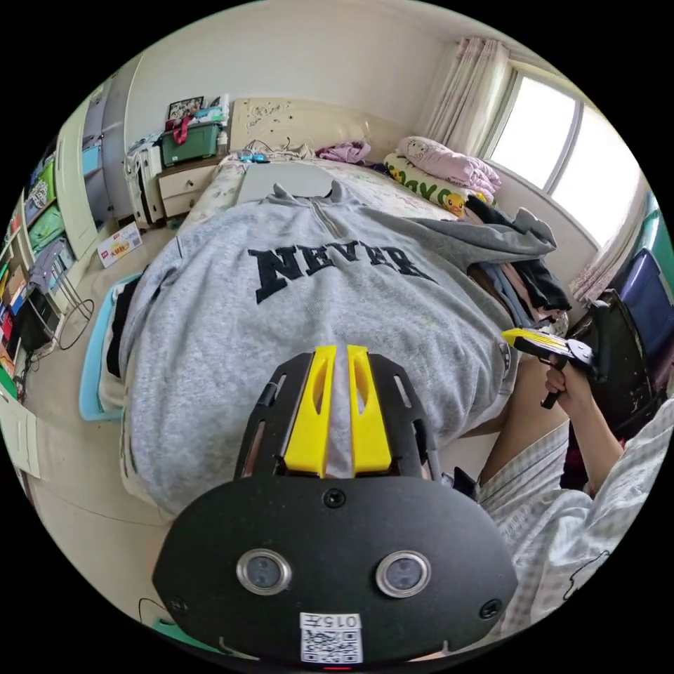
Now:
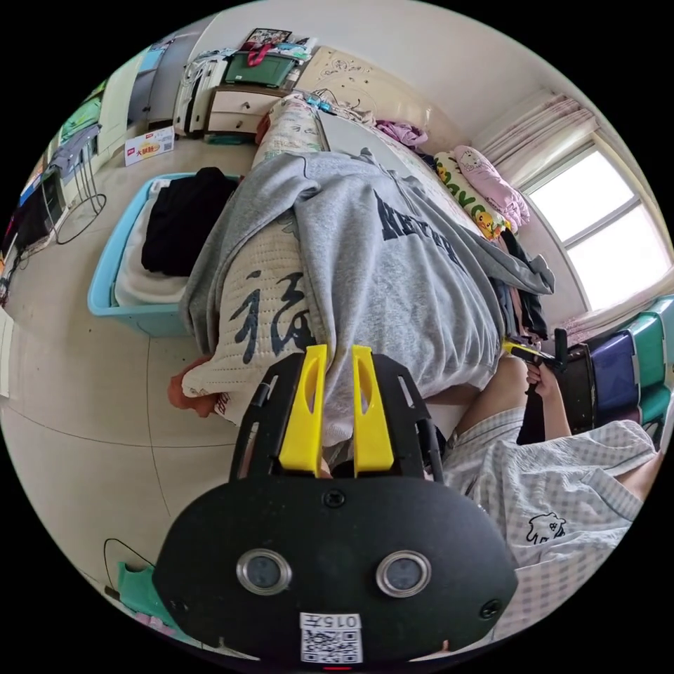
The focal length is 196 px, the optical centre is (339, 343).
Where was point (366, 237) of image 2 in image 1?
[212, 313]
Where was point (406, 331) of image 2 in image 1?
hidden
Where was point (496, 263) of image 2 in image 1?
[468, 246]
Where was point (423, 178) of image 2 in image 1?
[369, 189]
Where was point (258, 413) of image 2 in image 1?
on the gripper
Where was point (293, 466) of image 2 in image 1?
on the gripper
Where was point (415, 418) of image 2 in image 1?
on the gripper
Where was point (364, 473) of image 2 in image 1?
on the gripper
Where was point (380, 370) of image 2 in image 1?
on the gripper
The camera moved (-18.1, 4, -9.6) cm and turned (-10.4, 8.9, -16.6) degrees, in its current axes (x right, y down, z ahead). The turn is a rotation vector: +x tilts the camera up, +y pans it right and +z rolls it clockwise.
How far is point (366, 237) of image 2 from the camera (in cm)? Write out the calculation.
Same point in image 1: (212, 313)
Lens distortion: too large to triangulate
Depth ≈ 24.7 cm
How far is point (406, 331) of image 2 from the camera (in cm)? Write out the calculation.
Same point in image 1: hidden, so can't triangulate
Depth ≈ 24.4 cm
